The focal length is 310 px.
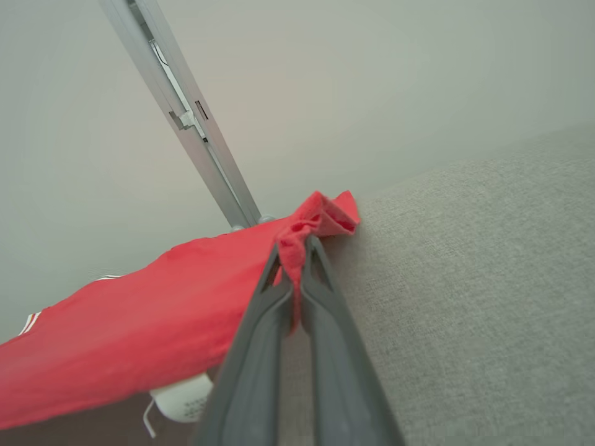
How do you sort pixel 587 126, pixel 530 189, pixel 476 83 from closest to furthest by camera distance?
pixel 530 189
pixel 587 126
pixel 476 83

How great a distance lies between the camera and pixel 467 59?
0.524m

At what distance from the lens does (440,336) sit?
176 millimetres

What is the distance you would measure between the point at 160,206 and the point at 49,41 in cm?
33.4

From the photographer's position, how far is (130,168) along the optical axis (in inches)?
23.28

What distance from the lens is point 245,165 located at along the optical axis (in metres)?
0.603

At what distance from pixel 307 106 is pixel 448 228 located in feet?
1.260

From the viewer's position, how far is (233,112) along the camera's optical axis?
54.9 centimetres

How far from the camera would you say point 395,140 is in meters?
0.590

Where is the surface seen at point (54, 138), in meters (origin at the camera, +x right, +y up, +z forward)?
(-0.461, 0.161, 0.552)

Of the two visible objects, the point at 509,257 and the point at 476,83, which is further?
the point at 476,83

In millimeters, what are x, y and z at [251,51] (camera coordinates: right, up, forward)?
(-75, 285, 499)

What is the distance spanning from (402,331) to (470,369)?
1.54 inches

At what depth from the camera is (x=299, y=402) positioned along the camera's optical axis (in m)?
0.170

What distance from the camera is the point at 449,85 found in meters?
0.543

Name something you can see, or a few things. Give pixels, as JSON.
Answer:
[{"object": "pale label", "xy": [181, 396]}]

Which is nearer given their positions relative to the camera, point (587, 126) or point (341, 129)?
point (587, 126)

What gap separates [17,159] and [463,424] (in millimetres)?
791
